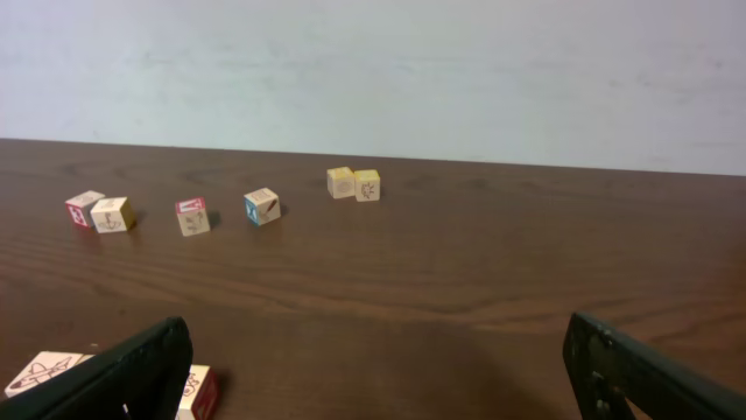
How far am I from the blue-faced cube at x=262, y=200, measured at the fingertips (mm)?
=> 353 mm
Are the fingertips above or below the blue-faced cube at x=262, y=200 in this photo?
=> below
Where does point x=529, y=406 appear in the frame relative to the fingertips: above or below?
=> below
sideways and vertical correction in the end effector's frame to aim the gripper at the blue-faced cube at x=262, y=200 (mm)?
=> left by 122 mm, down by 97 mm
